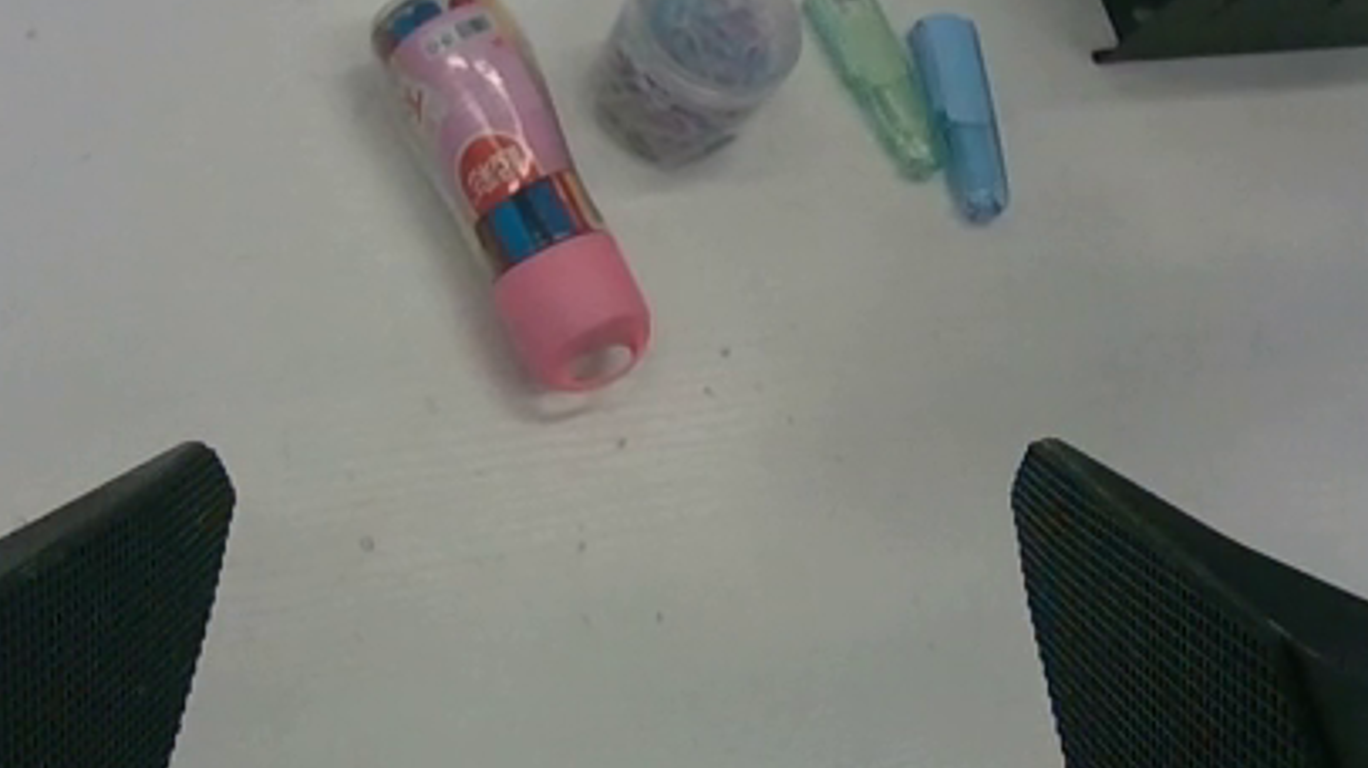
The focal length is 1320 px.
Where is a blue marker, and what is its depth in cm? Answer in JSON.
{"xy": [958, 119], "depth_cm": 50.2}
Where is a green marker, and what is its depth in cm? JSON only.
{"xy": [867, 69], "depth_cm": 49.8}
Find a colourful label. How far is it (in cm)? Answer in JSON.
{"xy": [517, 183], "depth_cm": 39.8}
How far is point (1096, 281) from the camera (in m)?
0.51
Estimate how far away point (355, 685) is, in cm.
36.8
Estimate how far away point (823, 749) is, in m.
0.41
